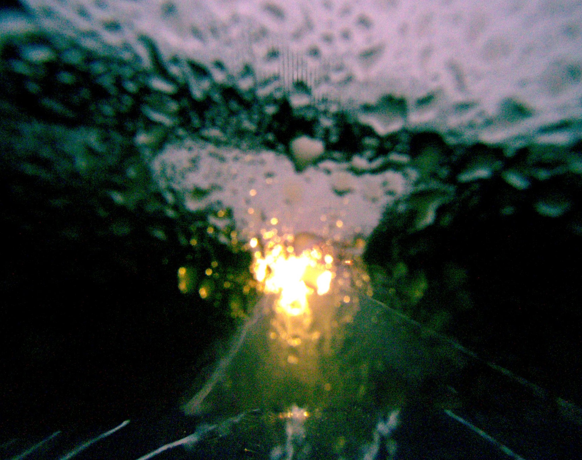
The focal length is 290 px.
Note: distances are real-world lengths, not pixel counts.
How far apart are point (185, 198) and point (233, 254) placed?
21572 millimetres

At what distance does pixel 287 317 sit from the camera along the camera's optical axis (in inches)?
304

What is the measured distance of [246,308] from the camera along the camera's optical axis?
1013 centimetres

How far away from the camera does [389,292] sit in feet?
39.8

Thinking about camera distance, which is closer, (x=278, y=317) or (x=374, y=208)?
(x=278, y=317)

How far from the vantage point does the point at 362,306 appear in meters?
8.94

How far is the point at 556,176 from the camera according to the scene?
13.2 meters

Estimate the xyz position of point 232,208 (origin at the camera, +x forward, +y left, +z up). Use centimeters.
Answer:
(3012, 592, 211)

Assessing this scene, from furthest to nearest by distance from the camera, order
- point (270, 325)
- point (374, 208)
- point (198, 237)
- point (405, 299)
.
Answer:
point (374, 208)
point (198, 237)
point (405, 299)
point (270, 325)

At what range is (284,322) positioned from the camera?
7.45 m

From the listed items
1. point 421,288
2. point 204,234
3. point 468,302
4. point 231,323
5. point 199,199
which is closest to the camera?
point 231,323

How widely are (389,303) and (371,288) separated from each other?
185 inches

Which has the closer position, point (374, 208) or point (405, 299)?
point (405, 299)

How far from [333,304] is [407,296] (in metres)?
3.12

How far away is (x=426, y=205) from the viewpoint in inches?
1368

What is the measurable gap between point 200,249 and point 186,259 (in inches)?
221

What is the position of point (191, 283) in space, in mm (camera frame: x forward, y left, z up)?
(14822, 5128, -2790)

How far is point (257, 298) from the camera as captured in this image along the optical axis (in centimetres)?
1280

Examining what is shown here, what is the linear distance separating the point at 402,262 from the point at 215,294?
28.5 meters

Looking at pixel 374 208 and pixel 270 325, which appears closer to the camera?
pixel 270 325

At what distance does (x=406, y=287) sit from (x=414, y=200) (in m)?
24.0

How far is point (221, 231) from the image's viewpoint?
2587 cm

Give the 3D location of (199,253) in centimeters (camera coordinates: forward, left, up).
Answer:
(2249, 708, -189)
